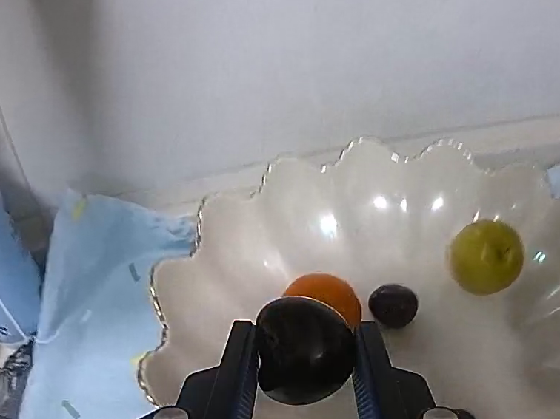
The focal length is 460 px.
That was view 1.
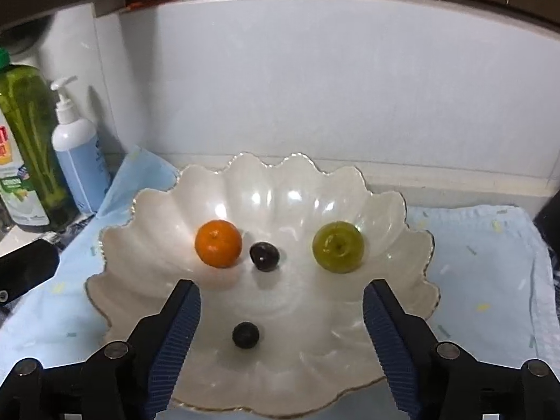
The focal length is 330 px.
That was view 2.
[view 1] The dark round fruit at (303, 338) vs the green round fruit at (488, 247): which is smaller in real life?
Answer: the dark round fruit
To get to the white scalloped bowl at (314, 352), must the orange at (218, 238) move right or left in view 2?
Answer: right
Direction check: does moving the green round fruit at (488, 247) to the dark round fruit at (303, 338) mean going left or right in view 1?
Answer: left
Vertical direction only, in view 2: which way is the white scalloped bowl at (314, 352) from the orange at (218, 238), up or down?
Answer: down
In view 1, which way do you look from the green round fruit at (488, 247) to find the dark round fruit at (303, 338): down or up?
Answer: down
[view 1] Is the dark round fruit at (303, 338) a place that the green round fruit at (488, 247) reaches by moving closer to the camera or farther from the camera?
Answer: closer
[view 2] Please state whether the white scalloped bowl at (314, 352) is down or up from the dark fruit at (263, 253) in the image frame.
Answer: down
